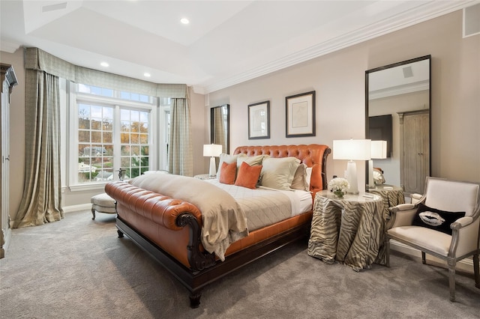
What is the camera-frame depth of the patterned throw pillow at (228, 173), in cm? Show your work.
Edge pixels: (226, 162), (226, 184)
Real size parallel to the image plane ~ 35.6 cm
Size in pixels = 184 - 162 = 22 px
Focal length ~ 220 px
Depth = focal length * real size / size in pixels = 220 * 35.6 / 22 = 356.0 cm
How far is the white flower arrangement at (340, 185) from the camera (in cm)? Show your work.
Edge pixels: (328, 184), (349, 184)
Real size parallel to the image plane ~ 24.5 cm
Size in pixels = 349 - 328 = 21 px
Depth = focal length * real size / size in pixels = 220 * 24.5 / 21 = 256.7 cm
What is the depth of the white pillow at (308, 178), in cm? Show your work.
Edge pixels: (309, 167), (309, 190)
Real size parallel to the image plane ~ 33.3 cm
Size in pixels = 190 - 167 = 23 px
Depth = focal length * real size / size in pixels = 220 * 33.3 / 23 = 318.5 cm
